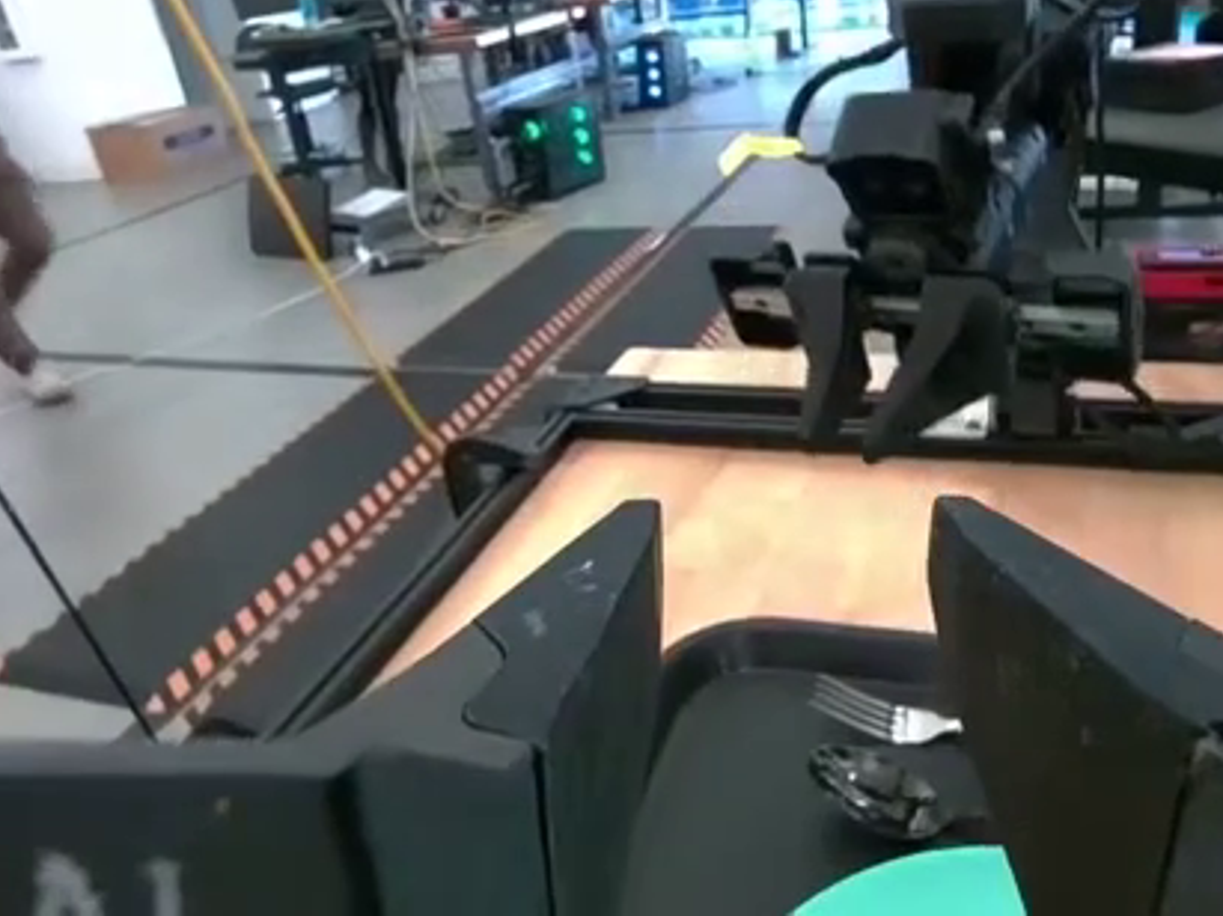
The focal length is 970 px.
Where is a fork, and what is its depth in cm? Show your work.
Location: (900, 724)
Edges: (814, 696), (941, 737)
Apparent span = √((941 - 814)² + (737 - 696)²) = 133 px
True span ≈ 6.9 cm
Depth = focal length × true span / apparent span = 970 × 6.9 / 133 = 50.3 cm
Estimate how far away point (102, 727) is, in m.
1.695
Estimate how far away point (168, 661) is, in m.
1.807
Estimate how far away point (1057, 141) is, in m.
0.461
